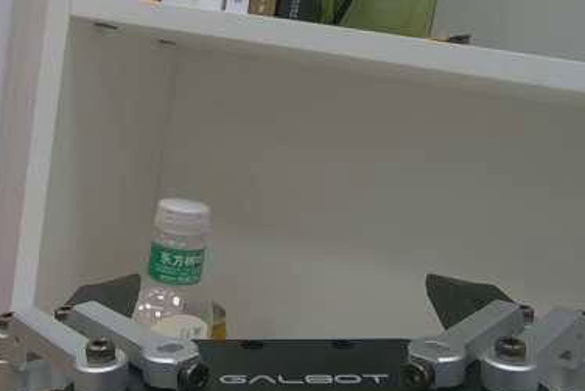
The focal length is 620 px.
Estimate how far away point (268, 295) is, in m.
0.665
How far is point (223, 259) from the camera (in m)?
0.673
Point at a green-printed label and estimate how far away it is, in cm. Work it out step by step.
Location: (173, 265)
Opposite edges: (149, 262), (200, 268)
Apparent span = sqrt((200 - 149)^2 + (268 - 262)^2) = 51 px
Actual span: about 3.8 cm
Distance = focal length * actual span / apparent span = 620 * 3.8 / 51 = 46.2 cm
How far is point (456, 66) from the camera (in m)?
0.381
